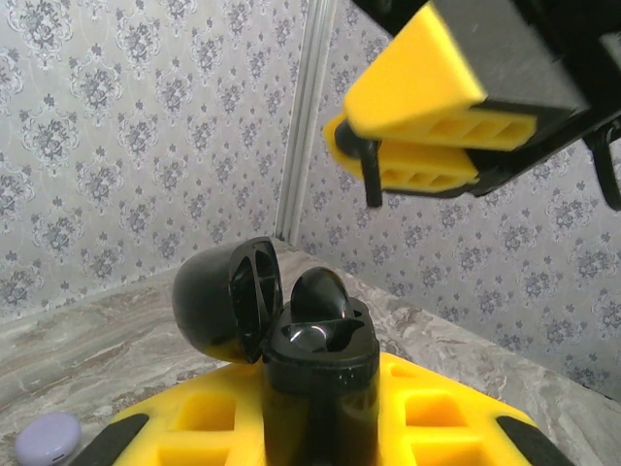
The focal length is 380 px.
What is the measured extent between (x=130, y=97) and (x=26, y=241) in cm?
23.8

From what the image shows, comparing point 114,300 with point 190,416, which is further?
point 114,300

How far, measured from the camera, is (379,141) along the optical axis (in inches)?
5.04

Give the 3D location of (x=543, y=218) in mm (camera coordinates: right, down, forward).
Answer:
(377, -24, 624)

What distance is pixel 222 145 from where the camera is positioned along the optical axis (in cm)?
70.5

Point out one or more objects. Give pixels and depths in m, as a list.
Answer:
- black charging case (320,359): 0.059 m
- thin stem (372,177): 0.129 m

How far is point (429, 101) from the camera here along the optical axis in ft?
0.365

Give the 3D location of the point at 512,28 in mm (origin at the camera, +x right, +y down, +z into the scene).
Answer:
(63, -65, 120)

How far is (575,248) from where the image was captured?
0.605 meters

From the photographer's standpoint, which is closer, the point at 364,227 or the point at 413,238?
the point at 413,238

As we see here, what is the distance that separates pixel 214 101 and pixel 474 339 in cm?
60.0

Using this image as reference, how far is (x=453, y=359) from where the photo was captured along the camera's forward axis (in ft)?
1.885

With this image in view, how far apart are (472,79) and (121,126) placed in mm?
552

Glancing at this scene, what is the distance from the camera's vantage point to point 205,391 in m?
0.068

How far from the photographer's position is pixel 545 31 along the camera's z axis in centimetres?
13.3

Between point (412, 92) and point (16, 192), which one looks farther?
point (16, 192)

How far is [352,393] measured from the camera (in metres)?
0.058
